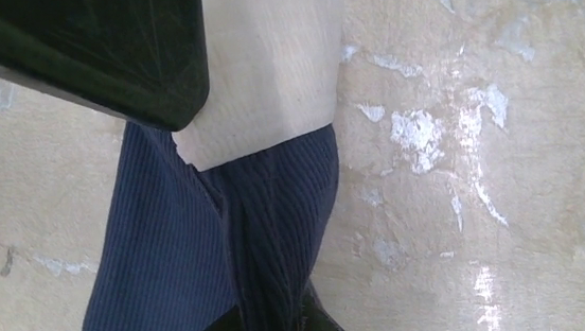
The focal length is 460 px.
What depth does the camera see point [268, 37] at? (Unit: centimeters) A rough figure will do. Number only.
12
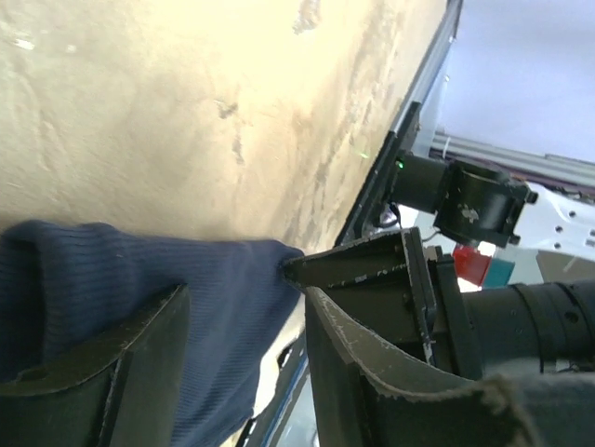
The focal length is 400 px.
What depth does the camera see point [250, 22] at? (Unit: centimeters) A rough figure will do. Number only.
16
